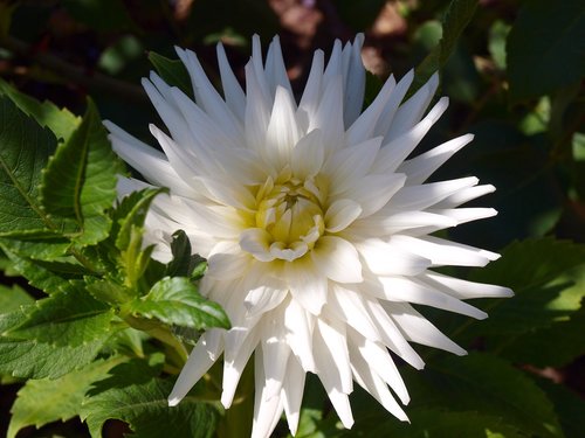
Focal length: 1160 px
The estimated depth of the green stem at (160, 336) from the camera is 16 in.
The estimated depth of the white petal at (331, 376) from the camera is 15 in.
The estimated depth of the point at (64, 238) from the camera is 14 in.
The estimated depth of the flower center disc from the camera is 16 in.
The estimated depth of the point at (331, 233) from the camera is 16 in.
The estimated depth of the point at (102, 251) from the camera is 15 in.
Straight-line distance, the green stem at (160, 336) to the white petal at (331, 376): 3 in.
